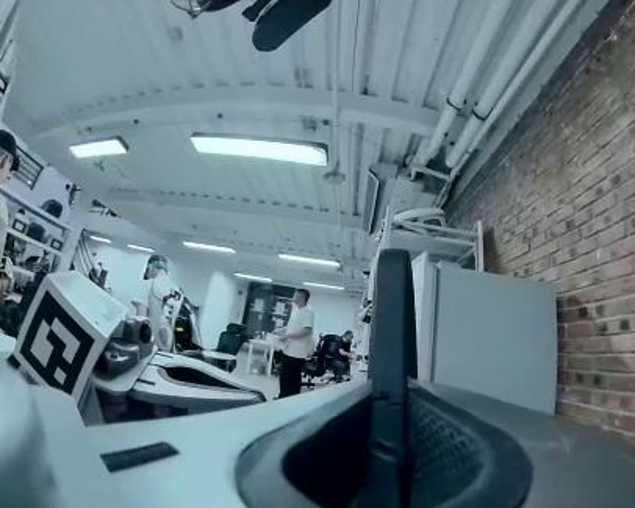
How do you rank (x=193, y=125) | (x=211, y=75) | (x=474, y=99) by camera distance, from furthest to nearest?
(x=193, y=125)
(x=211, y=75)
(x=474, y=99)

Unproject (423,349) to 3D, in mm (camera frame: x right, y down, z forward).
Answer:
(273, 262, 559)

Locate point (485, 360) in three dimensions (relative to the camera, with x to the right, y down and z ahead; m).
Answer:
(0.473, 0.319, 0.528)

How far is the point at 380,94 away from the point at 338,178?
2.488 ft

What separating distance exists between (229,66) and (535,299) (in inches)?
94.55

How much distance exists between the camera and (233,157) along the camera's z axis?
8.862ft

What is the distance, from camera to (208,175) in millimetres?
3187

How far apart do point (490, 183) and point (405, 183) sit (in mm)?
763

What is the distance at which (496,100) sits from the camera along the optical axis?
881mm

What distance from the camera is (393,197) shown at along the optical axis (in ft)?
7.071

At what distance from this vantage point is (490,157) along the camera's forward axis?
50.13 inches

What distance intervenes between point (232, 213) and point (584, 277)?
4.122 metres

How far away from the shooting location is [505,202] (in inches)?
41.34

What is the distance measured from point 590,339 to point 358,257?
3.677m

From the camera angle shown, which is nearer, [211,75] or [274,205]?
[211,75]

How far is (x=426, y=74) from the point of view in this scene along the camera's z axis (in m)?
1.263

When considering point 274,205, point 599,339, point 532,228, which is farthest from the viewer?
point 274,205

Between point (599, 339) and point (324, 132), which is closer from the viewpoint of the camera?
point (599, 339)

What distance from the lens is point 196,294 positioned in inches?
203.56

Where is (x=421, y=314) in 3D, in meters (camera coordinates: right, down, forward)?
(0.279, 0.170, 0.587)

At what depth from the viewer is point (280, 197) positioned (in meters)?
3.395

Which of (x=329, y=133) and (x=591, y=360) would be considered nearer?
(x=591, y=360)

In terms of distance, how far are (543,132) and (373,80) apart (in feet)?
3.926
